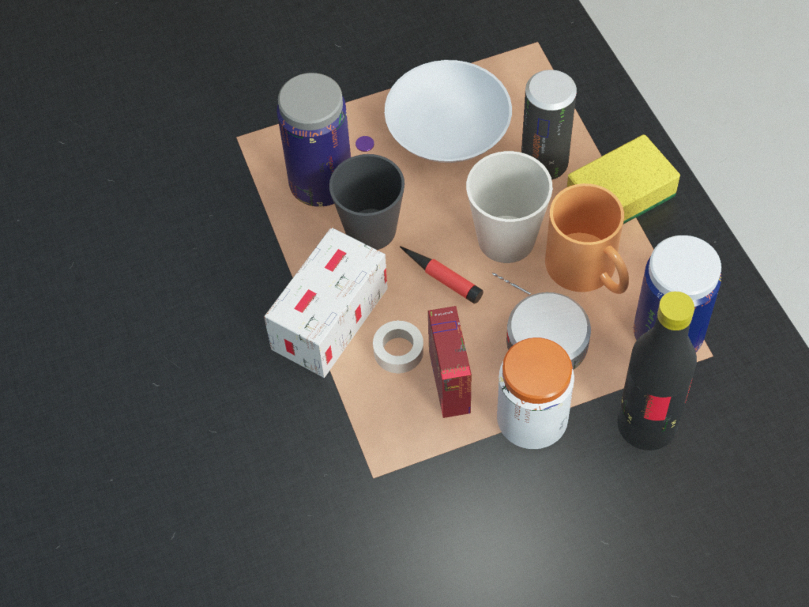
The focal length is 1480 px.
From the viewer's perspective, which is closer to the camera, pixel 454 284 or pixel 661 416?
pixel 661 416

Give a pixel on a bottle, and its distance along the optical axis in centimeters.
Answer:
(659, 376), 134.7 centimeters

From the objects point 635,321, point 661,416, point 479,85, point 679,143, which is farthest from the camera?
point 679,143

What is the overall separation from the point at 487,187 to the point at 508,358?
0.243 metres

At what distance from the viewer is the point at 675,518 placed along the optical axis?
1434 mm

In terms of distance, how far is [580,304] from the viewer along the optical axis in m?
1.559

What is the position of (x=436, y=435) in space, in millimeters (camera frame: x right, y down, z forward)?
(32, 133, 1486)

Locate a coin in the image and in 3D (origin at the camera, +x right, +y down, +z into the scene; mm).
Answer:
[364, 143], at (-45, -180, 1673)

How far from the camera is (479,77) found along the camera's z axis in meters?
1.682

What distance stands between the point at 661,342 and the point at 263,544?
0.430 m

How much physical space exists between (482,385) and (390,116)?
1.110 feet

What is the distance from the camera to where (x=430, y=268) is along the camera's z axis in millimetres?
1569

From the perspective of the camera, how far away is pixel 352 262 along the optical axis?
151.2 cm

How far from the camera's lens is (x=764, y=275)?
235.2cm

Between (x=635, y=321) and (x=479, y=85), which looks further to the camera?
(x=479, y=85)

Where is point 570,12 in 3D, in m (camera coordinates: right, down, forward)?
(0.198, -0.347, 1.766)

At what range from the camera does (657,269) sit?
1421 millimetres

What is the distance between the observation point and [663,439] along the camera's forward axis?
1.456 m

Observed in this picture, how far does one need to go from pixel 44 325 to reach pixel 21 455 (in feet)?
0.495
